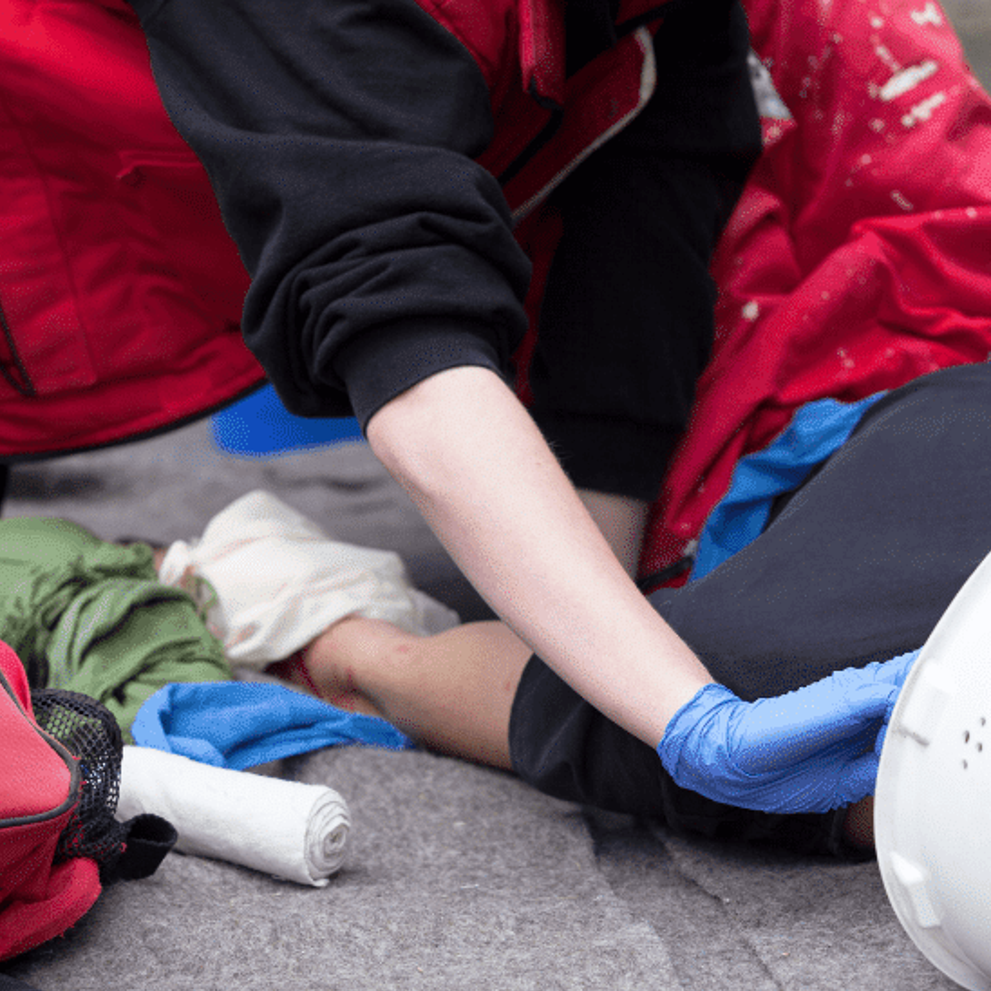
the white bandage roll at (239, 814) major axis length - 0.14 m.
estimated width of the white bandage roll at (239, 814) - 0.05 m.
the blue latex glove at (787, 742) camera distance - 1.17 m.
